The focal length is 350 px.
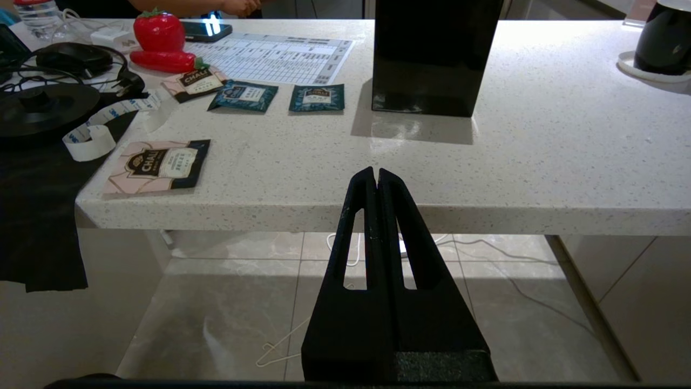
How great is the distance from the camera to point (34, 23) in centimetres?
69.3

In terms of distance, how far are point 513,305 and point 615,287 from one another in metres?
0.311

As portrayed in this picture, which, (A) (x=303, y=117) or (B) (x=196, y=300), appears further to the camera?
(B) (x=196, y=300)

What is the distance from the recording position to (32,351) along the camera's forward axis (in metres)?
0.818

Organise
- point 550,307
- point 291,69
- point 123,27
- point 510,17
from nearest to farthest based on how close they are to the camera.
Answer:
point 291,69 < point 123,27 < point 550,307 < point 510,17

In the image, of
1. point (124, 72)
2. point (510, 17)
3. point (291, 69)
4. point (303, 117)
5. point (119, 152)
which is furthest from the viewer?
point (510, 17)

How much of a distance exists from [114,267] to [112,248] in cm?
6.3

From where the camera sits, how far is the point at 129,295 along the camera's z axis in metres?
1.142

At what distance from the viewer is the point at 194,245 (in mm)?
1432

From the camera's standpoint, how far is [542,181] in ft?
1.205

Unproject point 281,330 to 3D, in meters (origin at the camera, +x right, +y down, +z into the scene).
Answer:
(-0.209, 0.430, 1.166)

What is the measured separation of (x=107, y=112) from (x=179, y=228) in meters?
0.213

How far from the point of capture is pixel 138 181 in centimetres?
35.3

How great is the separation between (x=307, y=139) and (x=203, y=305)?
3.387 feet

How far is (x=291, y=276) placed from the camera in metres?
1.313

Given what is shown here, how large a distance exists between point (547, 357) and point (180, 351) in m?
1.171

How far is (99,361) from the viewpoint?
102.4 cm

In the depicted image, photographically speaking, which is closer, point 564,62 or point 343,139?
point 343,139

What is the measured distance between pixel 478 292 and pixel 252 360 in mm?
807

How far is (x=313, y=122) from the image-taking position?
0.457m

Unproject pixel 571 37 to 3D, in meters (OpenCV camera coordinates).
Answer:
(0.461, -0.332, 0.701)

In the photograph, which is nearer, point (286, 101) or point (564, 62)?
point (286, 101)

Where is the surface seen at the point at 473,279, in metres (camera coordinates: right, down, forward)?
(0.477, 0.292, 1.299)
